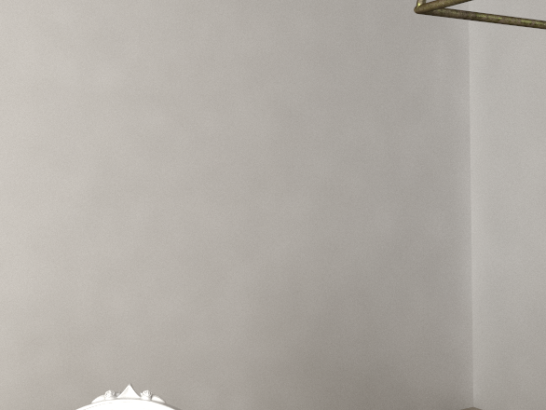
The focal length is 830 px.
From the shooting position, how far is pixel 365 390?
3725 mm

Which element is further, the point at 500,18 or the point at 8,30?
the point at 8,30

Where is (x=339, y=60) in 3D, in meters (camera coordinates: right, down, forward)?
(0.29, -0.64, 3.61)

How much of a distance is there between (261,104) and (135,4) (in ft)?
2.14

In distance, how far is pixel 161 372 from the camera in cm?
324

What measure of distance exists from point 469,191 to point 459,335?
70 cm

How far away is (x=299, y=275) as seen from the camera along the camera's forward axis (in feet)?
11.6

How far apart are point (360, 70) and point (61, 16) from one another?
133 cm

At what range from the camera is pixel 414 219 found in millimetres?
3841

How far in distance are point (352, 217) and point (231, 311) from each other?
70 cm

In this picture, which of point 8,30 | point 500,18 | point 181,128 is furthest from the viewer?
point 181,128

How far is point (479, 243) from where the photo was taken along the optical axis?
3974 mm

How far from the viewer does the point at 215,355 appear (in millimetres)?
3351

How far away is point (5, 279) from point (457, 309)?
212 centimetres

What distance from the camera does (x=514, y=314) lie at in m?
3.79

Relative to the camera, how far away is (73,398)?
3071 millimetres

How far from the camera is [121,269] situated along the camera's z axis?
3.15 meters

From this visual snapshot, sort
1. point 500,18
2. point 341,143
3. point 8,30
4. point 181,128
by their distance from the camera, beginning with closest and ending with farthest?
point 500,18
point 8,30
point 181,128
point 341,143

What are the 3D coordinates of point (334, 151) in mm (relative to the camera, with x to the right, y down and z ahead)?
(272, -235, 3611)

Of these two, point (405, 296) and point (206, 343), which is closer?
point (206, 343)

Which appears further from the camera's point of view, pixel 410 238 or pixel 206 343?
pixel 410 238

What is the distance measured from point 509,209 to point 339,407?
1.19 metres

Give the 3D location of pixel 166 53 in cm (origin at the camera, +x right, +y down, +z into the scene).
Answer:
(-41, -59, 321)
